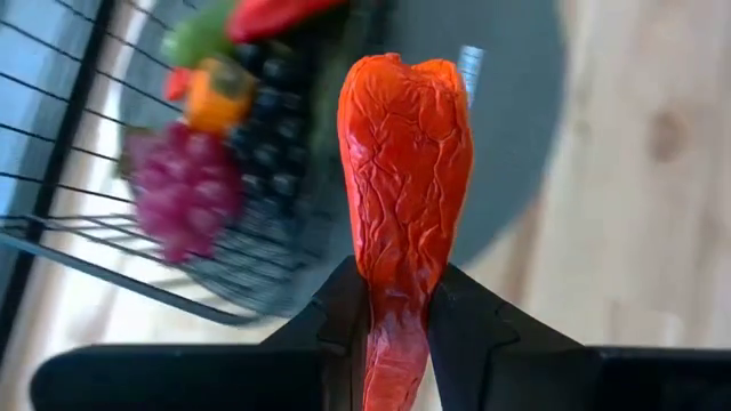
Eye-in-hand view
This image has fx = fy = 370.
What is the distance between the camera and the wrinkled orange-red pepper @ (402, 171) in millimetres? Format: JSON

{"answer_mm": 75}

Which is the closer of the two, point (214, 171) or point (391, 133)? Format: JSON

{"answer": "point (391, 133)"}

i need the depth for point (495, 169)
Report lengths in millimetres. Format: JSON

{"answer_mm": 252}

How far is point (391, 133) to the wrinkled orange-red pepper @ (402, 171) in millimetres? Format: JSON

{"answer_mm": 8}

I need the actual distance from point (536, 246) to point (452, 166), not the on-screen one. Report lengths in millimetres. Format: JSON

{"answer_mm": 192}

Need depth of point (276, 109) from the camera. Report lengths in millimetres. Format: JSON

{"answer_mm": 237}

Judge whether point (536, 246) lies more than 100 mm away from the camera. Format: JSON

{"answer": true}

